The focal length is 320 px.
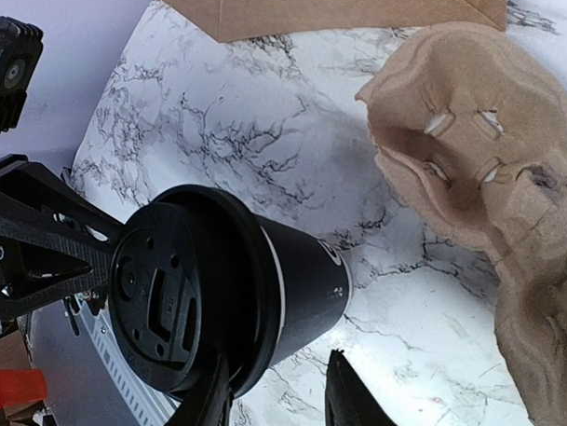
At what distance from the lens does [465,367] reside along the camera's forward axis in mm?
147

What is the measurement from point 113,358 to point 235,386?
33.6cm

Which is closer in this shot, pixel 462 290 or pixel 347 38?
pixel 462 290

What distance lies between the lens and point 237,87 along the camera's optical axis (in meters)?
0.271

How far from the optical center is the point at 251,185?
246 millimetres

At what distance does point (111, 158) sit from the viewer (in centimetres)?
39.2

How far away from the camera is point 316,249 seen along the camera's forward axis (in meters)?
0.150

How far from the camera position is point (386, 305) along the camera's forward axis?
0.179 m

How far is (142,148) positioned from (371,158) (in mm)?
270

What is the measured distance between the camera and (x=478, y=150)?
0.158 metres

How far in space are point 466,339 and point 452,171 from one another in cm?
9.4

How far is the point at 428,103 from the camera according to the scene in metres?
0.159

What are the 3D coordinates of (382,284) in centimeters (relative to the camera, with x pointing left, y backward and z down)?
(-5.9, -18.3, 4.3)

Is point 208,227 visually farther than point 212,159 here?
No

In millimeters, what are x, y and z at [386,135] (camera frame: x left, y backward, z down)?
(-54, -159, -40)

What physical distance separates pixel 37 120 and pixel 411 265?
1.981ft

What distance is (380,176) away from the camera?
0.630 feet

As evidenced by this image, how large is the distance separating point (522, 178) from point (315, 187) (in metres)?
0.132

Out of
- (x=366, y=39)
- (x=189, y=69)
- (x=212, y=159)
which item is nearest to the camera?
(x=366, y=39)

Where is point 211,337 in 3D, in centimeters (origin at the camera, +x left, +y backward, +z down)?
(2.2, -9.2, 3.8)

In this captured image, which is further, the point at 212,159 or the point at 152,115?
the point at 152,115

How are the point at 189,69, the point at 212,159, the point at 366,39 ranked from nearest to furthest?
the point at 366,39 < the point at 212,159 < the point at 189,69

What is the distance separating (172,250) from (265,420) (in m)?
0.182
